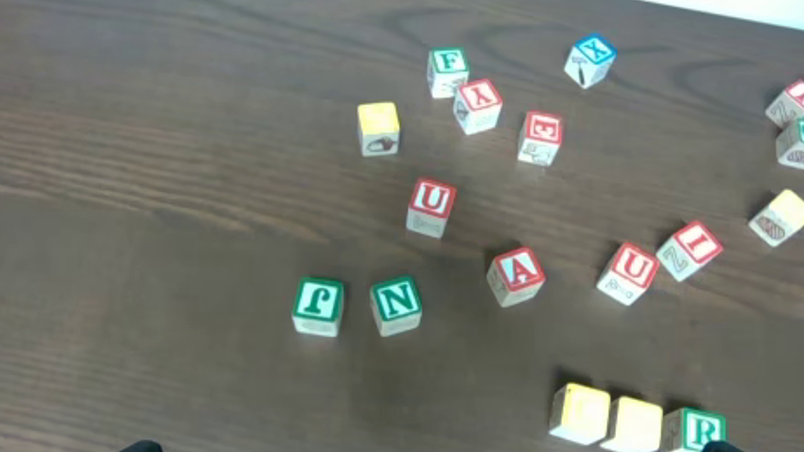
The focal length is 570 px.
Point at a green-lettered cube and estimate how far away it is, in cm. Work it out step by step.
Location: (320, 302)
Edges: (315, 333), (322, 279)
Size in the image = √((322 − 315)² + (333 − 279)²) = 54 px
Real size ≈ 3.7 cm
Depth = focal length × real size ÷ size in the image = 570 × 3.7 ÷ 54 = 39.1 cm
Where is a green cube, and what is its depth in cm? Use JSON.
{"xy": [694, 428], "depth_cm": 37.1}
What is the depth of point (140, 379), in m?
0.378
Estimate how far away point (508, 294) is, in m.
0.407
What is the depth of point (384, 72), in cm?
51.6
